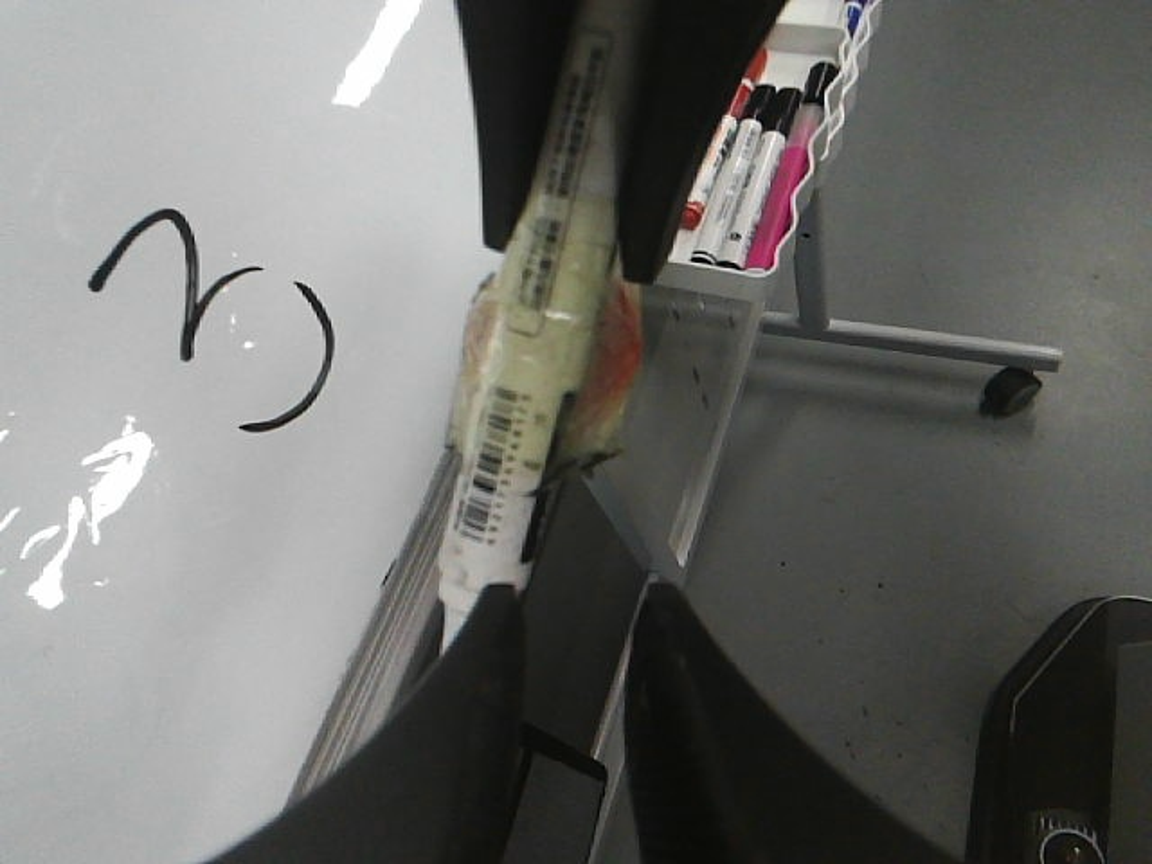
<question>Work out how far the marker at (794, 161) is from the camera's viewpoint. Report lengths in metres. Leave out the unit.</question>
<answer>0.526</answer>
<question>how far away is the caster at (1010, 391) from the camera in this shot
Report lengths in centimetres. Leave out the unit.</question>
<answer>109.6</answer>
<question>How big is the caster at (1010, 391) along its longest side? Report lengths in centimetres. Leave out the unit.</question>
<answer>7.4</answer>
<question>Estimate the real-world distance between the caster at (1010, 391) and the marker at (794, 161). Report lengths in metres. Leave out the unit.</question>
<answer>0.710</answer>
